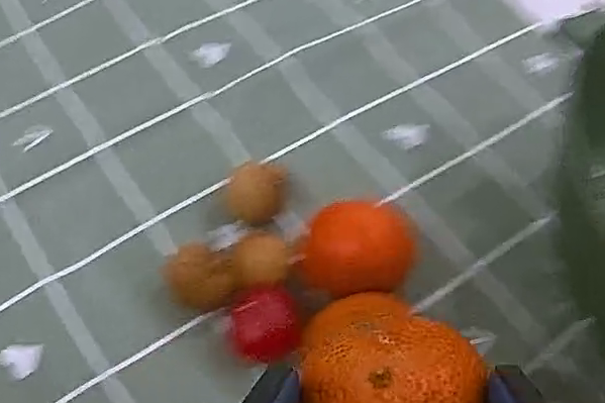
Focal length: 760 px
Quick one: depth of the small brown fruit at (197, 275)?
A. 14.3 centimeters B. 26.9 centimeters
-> B
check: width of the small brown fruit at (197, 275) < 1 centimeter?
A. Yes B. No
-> B
